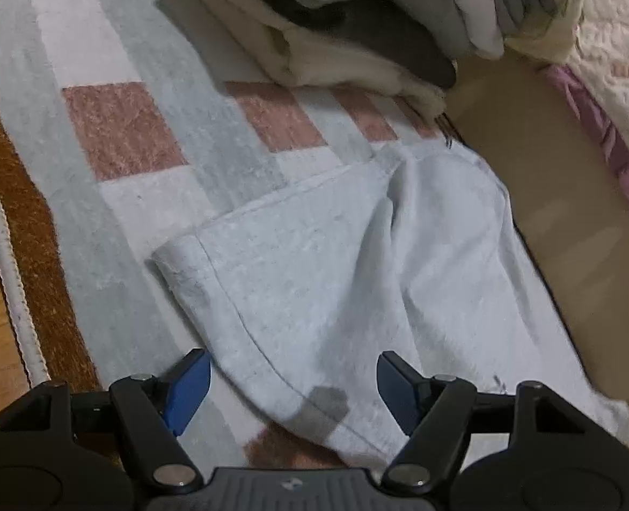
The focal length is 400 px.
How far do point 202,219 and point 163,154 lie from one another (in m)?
0.043

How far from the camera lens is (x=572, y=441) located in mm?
65

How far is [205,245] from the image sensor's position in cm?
18.5

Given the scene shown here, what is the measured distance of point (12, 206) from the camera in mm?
133

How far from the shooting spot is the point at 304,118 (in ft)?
1.005

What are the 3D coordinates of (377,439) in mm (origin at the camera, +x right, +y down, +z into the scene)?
(32, 91, 184)

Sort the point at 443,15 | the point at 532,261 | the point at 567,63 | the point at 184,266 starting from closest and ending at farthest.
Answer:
1. the point at 184,266
2. the point at 443,15
3. the point at 567,63
4. the point at 532,261

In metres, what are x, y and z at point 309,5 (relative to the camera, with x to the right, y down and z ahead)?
(-0.001, -0.155, 0.215)

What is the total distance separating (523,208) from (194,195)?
525 millimetres

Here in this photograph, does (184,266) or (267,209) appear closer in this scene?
(184,266)

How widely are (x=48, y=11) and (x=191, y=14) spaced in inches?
5.03

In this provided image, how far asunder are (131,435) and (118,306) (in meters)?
0.092

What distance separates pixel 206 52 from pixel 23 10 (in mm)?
145

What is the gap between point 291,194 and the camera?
24.8cm

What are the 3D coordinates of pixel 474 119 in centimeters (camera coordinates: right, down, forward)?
(25.3, -21.4, 57.4)

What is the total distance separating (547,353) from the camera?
421 millimetres

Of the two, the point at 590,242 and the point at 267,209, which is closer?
the point at 267,209

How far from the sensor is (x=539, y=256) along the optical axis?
0.555 m

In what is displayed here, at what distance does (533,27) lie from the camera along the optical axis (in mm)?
372

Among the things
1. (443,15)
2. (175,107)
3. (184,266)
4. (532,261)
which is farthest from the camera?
(532,261)

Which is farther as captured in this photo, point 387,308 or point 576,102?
point 576,102

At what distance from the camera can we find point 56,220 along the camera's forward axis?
0.145 meters

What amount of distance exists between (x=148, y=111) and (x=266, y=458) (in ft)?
0.631
